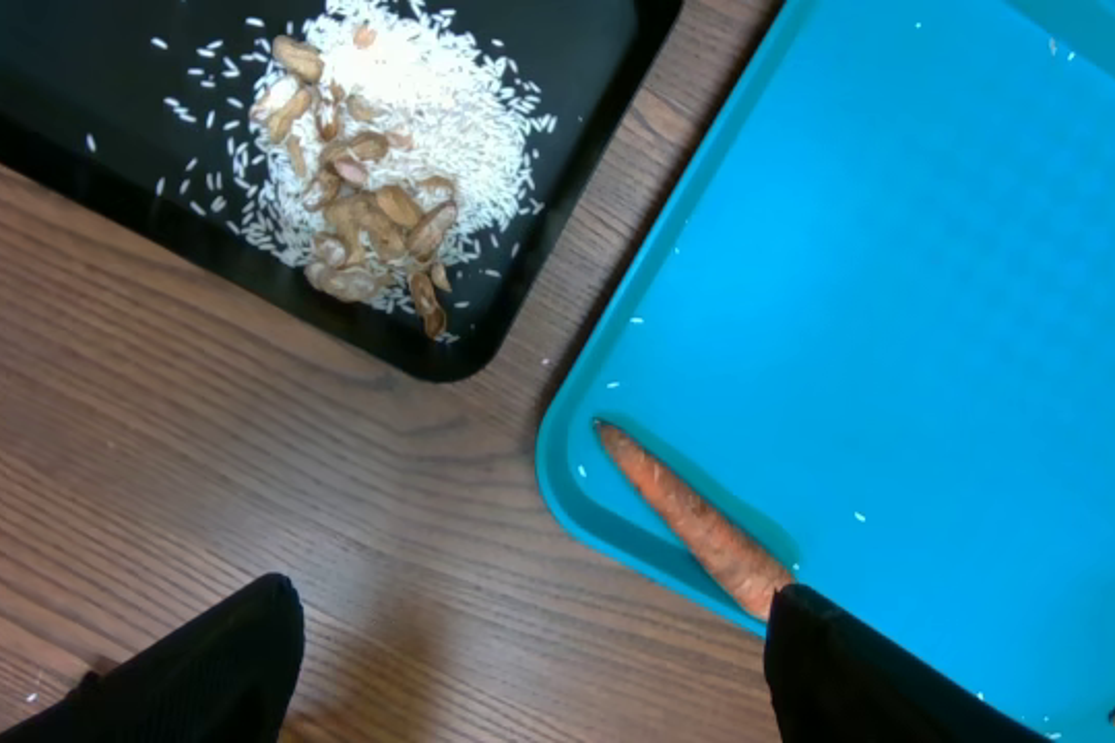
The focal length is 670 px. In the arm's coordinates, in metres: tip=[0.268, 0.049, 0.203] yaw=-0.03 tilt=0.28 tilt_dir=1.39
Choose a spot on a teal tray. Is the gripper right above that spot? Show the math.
Teal tray: at (907, 310)
Going straight down, the gripper lands at: (515, 366)
Error right in the image ≈ 0.175 m
Error up in the image ≈ 0.027 m
Image right, in the arm's axes = (cos(yaw), sin(yaw)) = (cos(-0.03), sin(-0.03)) = (1.000, -0.030)
Image up, in the arm's axes = (-sin(yaw), cos(yaw)) = (0.030, 1.000)
Move = error right * image right + error up * image up = 0.175 * (1.000, -0.030) + 0.027 * (0.030, 1.000) = (0.176, 0.022) m
New position = tip + move = (0.268, 0.049) + (0.176, 0.022) = (0.444, 0.071) m
Distance to move = sqrt(0.176^2 + 0.022^2) = 0.177 m
Lined up (within 0.02 m)? 0.177 >= 0.02, so no
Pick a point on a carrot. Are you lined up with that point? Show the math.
Carrot: at (703, 531)
Going straight down, the gripper lands at: (515, 366)
Error right in the image ≈ 0.083 m
Error up in the image ≈ -0.070 m
Image right, in the arm's axes = (cos(yaw), sin(yaw)) = (cos(-0.03), sin(-0.03)) = (1.000, -0.030)
Image up, in the arm's axes = (-sin(yaw), cos(yaw)) = (0.030, 1.000)
Move = error right * image right + error up * image up = 0.083 * (1.000, -0.030) + (-0.070) * (0.030, 1.000) = (0.081, -0.072) m
New position = tip + move = (0.268, 0.049) + (0.081, -0.072) = (0.349, -0.023) m
Distance to move = sqrt(0.081^2 + (-0.072)^2) = 0.108 m
Lined up (within 0.02 m)? 0.108 >= 0.02, so no
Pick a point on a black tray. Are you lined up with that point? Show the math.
Black tray: at (60, 104)
Going straight down, the gripper lands at: (515, 366)
Error right in the image ≈ -0.186 m
Error up in the image ≈ 0.108 m
Image right, in the arm's axes = (cos(yaw), sin(yaw)) = (cos(-0.03), sin(-0.03)) = (1.000, -0.030)
Image up, in the arm's axes = (-sin(yaw), cos(yaw)) = (0.030, 1.000)
Move = error right * image right + error up * image up = -0.186 * (1.000, -0.030) + 0.108 * (0.030, 1.000) = (-0.183, 0.114) m
New position = tip + move = (0.268, 0.049) + (-0.183, 0.114) = (0.085, 0.163) m
Distance to move = sqrt((-0.183)^2 + 0.114^2) = 0.216 m
Lined up (within 0.02 m)? 0.216 >= 0.02, so no
